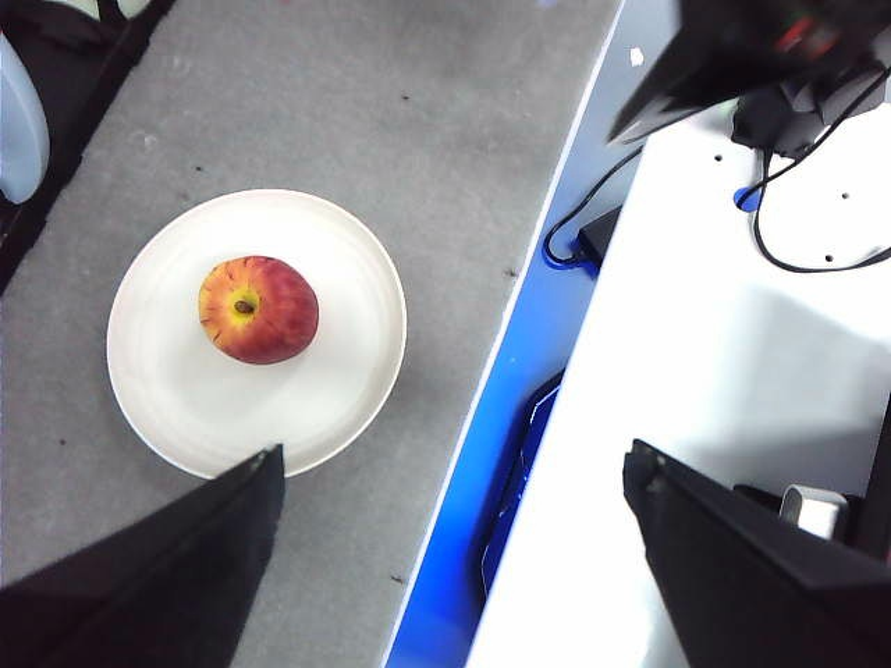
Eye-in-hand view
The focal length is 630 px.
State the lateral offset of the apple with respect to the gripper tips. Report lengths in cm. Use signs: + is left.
+12
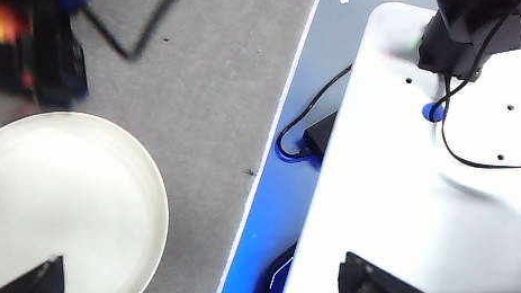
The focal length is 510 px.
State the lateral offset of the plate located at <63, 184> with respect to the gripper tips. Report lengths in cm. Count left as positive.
+13
